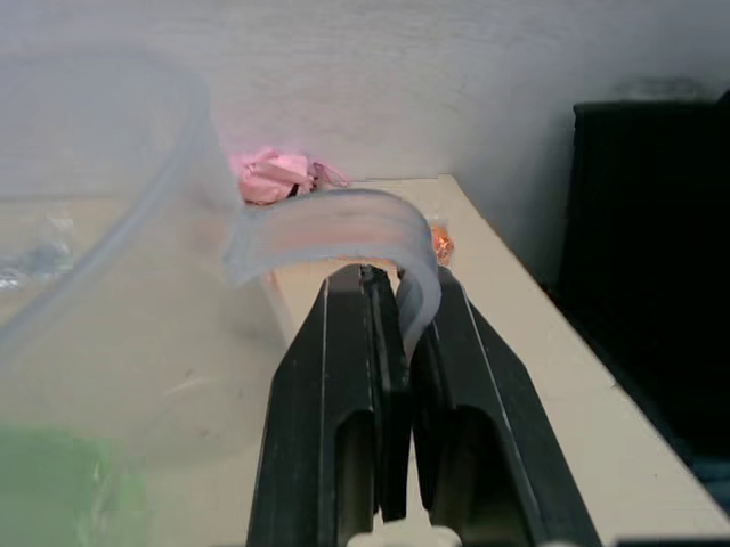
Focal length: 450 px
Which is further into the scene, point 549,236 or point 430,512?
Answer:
Point 549,236
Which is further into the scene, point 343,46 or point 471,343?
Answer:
Point 343,46
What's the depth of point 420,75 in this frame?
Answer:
About 617 millimeters
